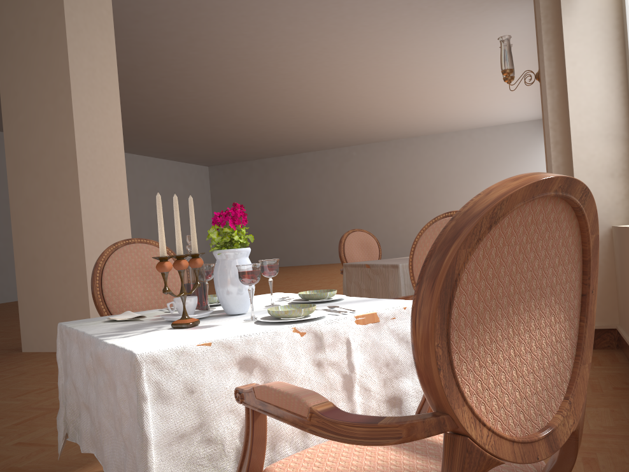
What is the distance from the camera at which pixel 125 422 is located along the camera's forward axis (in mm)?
1123

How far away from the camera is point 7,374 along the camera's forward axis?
14.5 feet

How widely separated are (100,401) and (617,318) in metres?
3.41

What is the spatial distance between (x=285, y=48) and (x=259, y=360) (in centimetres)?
870

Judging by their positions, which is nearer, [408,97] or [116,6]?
[116,6]

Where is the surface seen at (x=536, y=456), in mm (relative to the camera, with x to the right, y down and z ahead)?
(316, 314, 798)

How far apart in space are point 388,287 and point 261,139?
1387 cm

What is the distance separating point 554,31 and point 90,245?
4.25m

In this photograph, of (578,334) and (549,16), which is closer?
(578,334)

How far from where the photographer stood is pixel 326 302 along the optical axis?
165cm

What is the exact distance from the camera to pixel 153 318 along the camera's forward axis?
1598 mm

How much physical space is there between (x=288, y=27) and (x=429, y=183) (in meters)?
11.1

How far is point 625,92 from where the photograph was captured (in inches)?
142

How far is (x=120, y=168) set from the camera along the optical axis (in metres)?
5.73

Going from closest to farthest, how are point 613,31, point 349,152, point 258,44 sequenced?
point 613,31 < point 258,44 < point 349,152

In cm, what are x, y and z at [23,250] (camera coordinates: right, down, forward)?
(-283, 14, 548)

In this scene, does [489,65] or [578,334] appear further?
[489,65]

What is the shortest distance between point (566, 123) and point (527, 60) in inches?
311

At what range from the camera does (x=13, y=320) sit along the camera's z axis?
8.70 metres

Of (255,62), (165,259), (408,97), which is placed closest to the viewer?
(165,259)

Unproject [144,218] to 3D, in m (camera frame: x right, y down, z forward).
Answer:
(-5.38, -0.56, 17.92)

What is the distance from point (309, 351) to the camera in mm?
1260

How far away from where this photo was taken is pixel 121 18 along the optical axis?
7.55 meters
